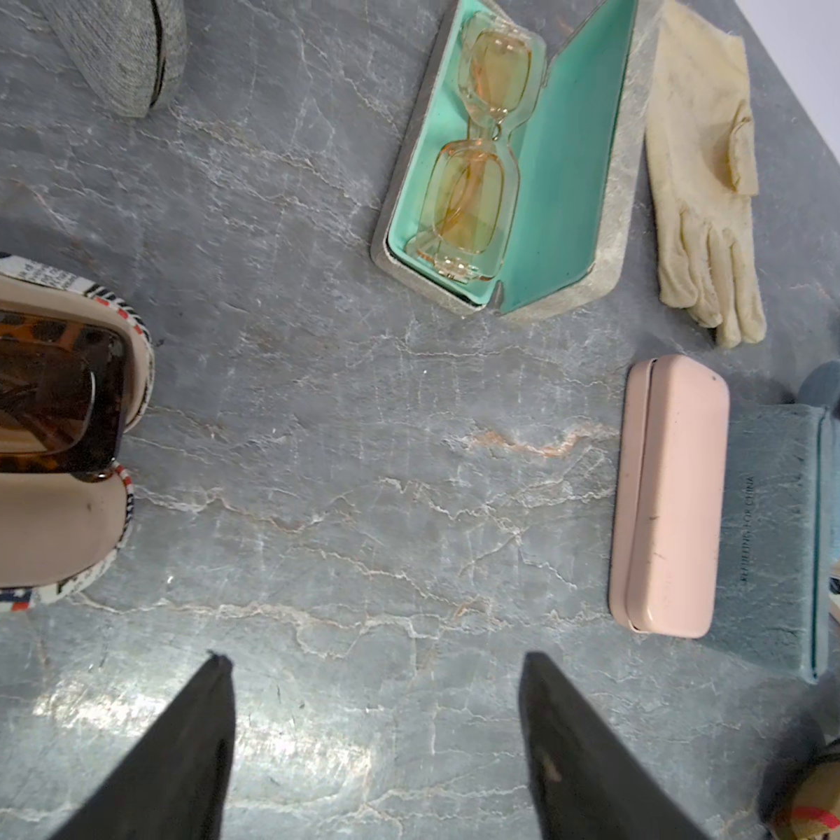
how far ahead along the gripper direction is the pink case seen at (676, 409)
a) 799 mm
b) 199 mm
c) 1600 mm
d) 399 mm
b) 199 mm
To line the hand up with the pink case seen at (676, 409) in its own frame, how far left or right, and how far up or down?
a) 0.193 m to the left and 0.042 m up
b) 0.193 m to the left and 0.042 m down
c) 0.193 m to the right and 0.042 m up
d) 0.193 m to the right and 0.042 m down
d) 0.193 m to the right and 0.042 m down
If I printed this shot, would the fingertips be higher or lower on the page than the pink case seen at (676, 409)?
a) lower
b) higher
a) lower
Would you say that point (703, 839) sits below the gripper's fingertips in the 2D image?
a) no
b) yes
b) yes
